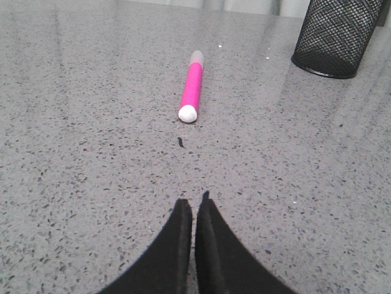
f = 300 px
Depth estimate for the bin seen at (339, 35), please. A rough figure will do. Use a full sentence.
In camera coordinates, the bin seen at (339, 35) has a depth of 33 cm.
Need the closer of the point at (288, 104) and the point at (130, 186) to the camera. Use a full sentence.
The point at (288, 104) and the point at (130, 186) differ in depth, and the closer of them is the point at (130, 186).
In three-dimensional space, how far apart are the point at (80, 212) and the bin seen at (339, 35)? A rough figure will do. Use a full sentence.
The distance from the point at (80, 212) to the bin seen at (339, 35) is 32 cm.
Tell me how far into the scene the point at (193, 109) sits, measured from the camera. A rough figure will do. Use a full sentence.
Seen from the camera, the point at (193, 109) lies at a depth of 24 cm.
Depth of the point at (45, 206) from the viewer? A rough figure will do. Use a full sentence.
In this image, the depth of the point at (45, 206) is roughly 16 cm.
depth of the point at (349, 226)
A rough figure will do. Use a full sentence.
From the lens, the point at (349, 226) is about 18 cm away.
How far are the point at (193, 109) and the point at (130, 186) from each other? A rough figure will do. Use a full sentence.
As the crow flies, the point at (193, 109) to the point at (130, 186) is 9 cm.
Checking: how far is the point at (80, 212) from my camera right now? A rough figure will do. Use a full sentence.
The point at (80, 212) appears at a camera distance of 16 cm.
